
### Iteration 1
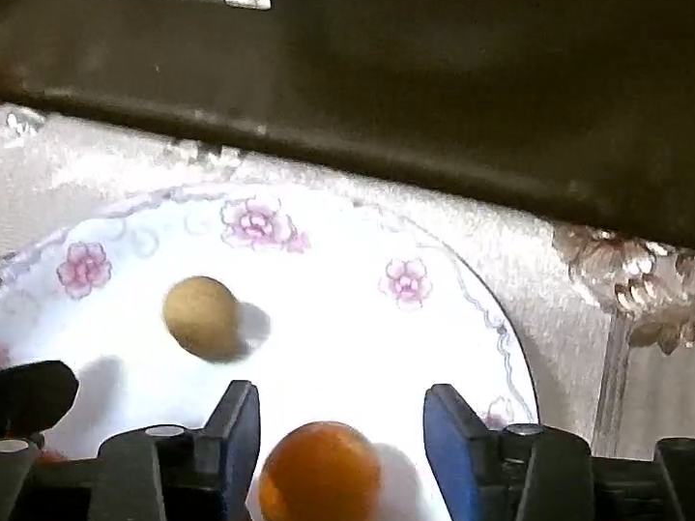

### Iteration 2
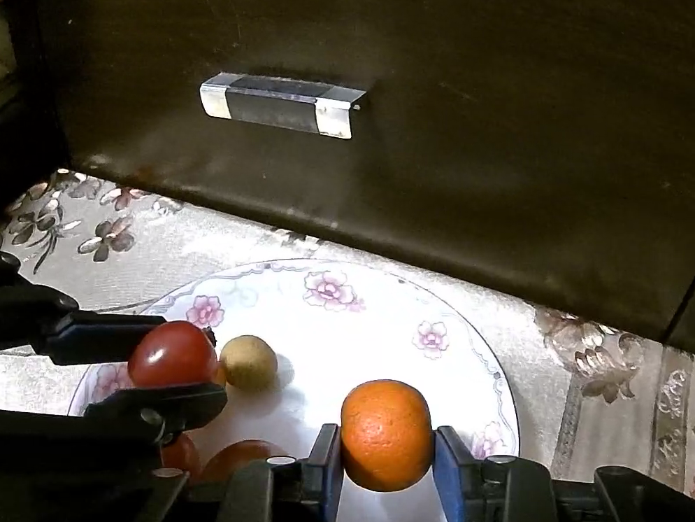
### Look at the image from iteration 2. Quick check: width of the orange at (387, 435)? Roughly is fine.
24 mm

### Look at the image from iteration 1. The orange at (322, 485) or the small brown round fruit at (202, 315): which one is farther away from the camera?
The small brown round fruit

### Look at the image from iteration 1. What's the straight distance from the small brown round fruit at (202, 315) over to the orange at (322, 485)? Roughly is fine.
81 mm

